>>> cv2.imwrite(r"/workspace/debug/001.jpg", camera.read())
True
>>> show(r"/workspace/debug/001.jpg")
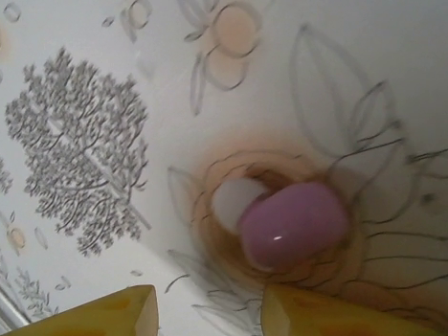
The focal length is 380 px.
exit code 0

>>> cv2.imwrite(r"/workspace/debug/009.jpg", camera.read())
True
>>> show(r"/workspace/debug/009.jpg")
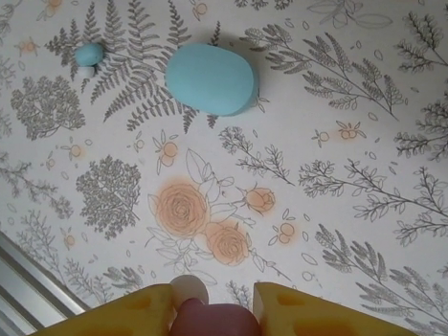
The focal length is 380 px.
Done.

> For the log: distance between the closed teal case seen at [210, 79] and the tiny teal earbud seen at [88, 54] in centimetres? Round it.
10 centimetres
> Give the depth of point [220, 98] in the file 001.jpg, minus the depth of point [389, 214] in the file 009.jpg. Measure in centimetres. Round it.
-15 centimetres
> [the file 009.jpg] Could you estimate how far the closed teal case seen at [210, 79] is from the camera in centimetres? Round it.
23 centimetres
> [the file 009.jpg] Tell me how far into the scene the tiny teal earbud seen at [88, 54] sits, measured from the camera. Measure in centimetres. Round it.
27 centimetres
